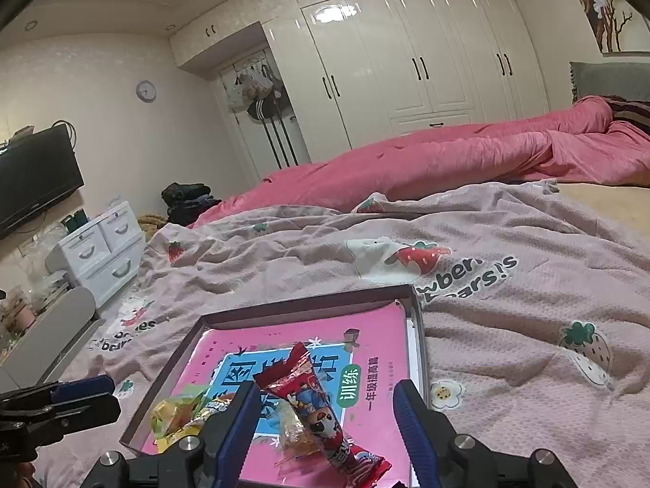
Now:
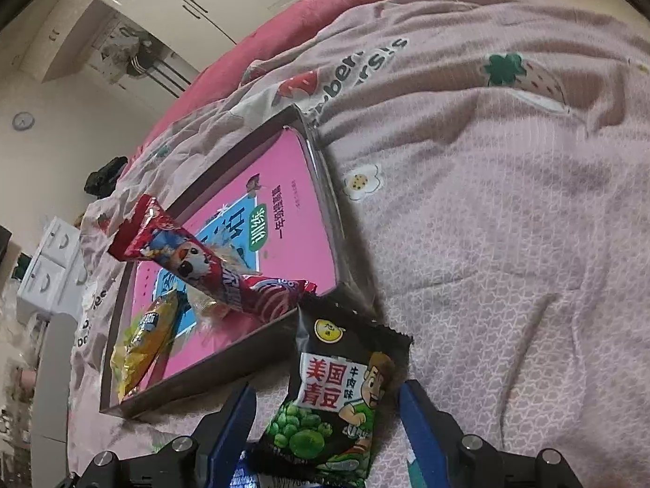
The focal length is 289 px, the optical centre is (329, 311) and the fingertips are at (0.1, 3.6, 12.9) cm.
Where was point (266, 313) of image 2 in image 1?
[354, 476]
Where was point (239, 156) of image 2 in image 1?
[345, 302]
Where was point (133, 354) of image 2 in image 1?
[191, 427]
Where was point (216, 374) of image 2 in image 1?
out of view
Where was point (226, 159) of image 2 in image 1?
[333, 299]
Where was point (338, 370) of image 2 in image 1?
out of view
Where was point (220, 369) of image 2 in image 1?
out of view
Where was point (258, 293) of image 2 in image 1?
[357, 461]
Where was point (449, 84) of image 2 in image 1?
[536, 332]
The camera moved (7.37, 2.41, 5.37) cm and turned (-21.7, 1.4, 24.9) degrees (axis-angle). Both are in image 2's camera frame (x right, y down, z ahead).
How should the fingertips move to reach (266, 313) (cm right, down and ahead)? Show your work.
In image 1: (354, 476)
Lens distortion: too large to triangulate
Depth by eye: about 14.5 cm
Right of the camera = (x - centre x) * depth / focal length = (266 - 329) * 14.5 / 289 = -3.2 cm
Down from the camera = (y - centre y) * depth / focal length = (313 - 311) * 14.5 / 289 = 0.1 cm
Offset = (right, down, depth) - fingertips = (-3.2, 0.1, 14.5) - (0.1, 3.6, 12.9) = (-3.3, -3.5, 1.6) cm
Between the fingers? no
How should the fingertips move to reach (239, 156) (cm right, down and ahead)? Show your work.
In image 1: (345, 302)
Lens distortion: too large to triangulate
Depth by eye: about 26.5 cm
Right of the camera: about -9.6 cm
Down from the camera: about -16.5 cm
Offset = (right, down, depth) - fingertips = (-9.6, -16.5, 26.5) - (0.1, 3.6, 12.9) = (-9.7, -20.1, 13.6) cm
Between the fingers? no
